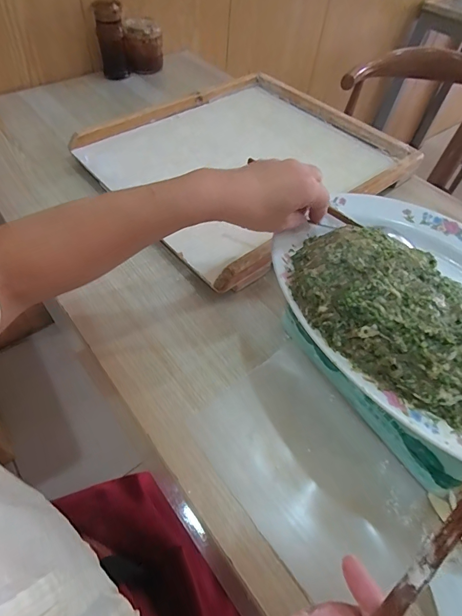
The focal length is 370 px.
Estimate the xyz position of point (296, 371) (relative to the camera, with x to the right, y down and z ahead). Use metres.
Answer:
(0.071, 0.069, 0.405)

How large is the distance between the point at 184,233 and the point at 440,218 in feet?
1.018

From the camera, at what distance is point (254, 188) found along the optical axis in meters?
0.315

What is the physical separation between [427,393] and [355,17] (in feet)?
4.658

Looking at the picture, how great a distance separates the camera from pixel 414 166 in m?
0.608

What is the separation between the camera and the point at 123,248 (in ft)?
1.045

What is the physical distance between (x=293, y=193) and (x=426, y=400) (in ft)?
0.649

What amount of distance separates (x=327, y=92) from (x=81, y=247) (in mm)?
1424

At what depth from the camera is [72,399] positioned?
1.238 meters

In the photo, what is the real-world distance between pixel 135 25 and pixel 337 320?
0.805 meters

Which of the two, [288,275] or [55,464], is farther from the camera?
[55,464]

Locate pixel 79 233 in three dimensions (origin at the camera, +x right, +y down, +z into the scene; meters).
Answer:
(-0.124, -0.061, 0.295)

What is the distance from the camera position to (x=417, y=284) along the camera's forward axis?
296mm

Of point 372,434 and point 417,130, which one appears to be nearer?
point 372,434

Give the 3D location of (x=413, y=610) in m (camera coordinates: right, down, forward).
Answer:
(0.141, 0.234, 0.298)

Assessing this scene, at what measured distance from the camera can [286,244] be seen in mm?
379

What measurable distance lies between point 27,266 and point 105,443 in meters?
1.064

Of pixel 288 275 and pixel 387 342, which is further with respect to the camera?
pixel 288 275

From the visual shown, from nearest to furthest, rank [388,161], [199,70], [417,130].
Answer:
[388,161], [199,70], [417,130]

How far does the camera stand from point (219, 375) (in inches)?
15.79

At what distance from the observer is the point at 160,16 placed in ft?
2.660

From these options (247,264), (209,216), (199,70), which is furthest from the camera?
(199,70)

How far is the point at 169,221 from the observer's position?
315 millimetres
